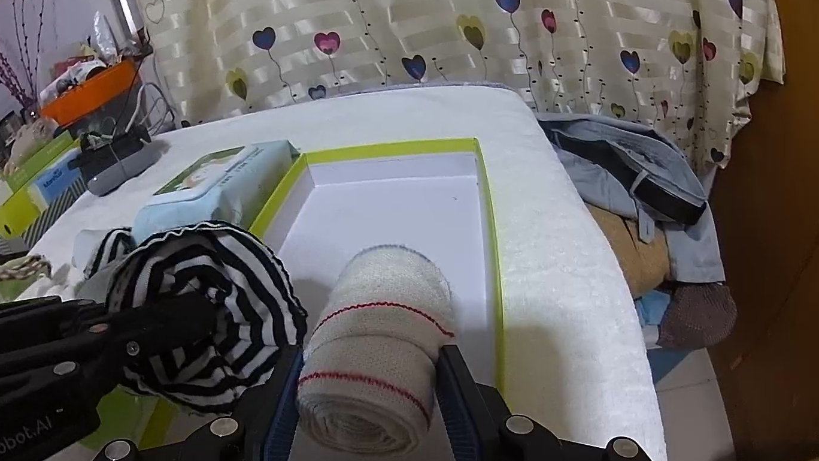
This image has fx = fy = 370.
<question>will need to grip the white cloth near (366, 383), how wide is it
Options: 10.7 centimeters | 5.5 centimeters | 7.6 centimeters | 3.9 centimeters</question>
<answer>3.9 centimeters</answer>
<question>So how far away from us is the white cloth near (366, 383) in this picture?
Options: 9.4 centimeters | 4.4 centimeters</question>
<answer>9.4 centimeters</answer>
